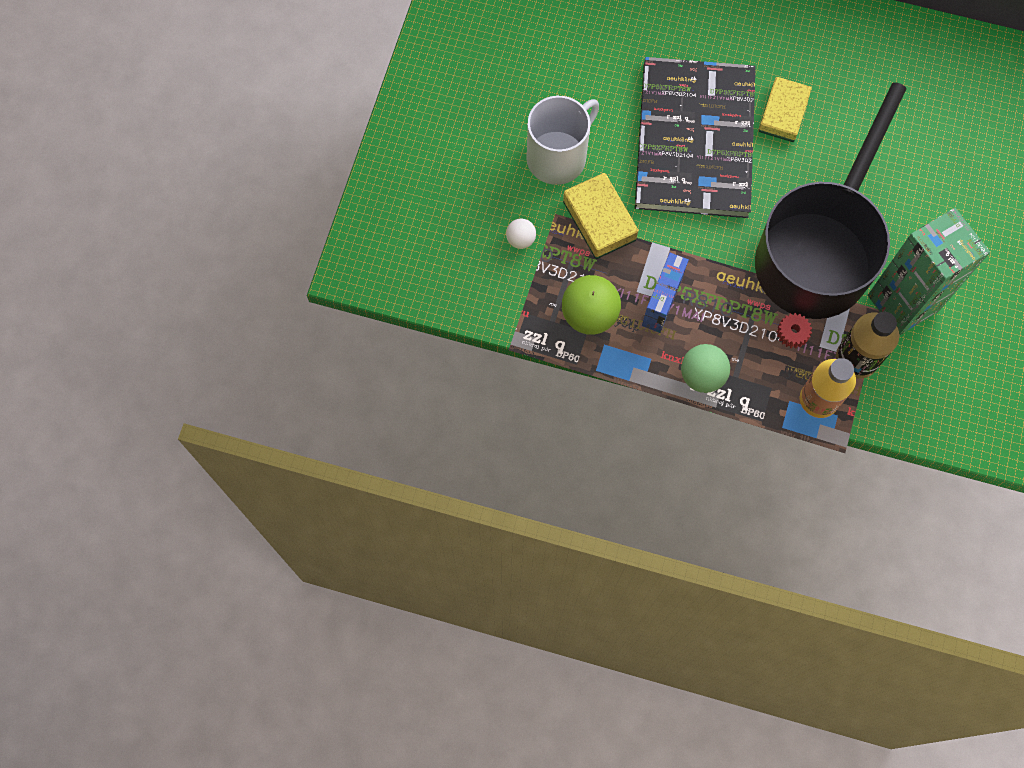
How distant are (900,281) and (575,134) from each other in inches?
20.23

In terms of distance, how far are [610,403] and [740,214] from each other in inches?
28.25

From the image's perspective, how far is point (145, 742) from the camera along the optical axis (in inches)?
91.77

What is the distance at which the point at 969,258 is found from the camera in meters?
1.648

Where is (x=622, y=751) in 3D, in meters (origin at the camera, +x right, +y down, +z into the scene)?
(0.198, 0.657, 2.331)

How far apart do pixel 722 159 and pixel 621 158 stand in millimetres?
147

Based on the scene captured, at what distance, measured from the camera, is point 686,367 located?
69.66 inches

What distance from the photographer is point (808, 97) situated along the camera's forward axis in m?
1.931

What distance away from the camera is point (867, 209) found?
1.814 meters

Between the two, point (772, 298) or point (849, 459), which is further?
point (849, 459)

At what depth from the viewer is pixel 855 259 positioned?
1.870 m

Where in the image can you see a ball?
[705,368]

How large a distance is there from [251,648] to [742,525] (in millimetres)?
940

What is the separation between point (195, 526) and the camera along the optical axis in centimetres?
245.3

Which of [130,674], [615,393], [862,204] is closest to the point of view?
[862,204]

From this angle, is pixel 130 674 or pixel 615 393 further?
pixel 615 393

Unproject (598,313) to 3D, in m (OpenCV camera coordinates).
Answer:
(0.118, -0.096, 1.773)

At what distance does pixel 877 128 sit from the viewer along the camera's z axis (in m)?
1.815
